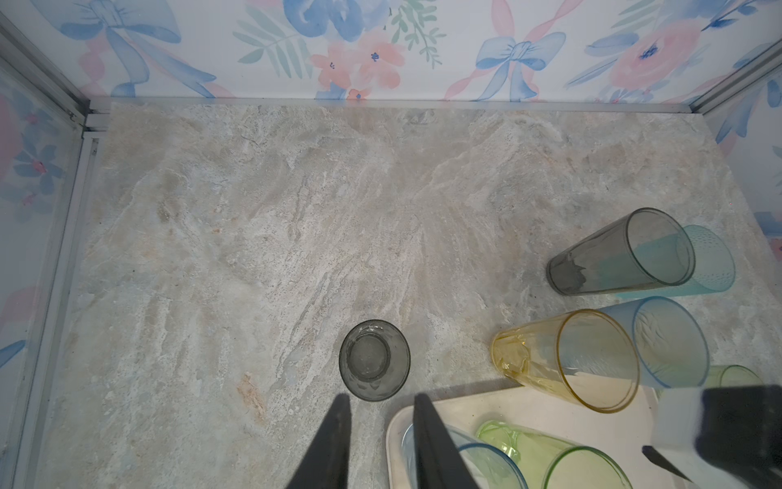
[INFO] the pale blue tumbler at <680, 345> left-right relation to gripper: Right
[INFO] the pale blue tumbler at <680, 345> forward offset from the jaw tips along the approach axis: 150 mm
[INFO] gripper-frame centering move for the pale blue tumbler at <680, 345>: 308 mm to the right, then 125 mm down
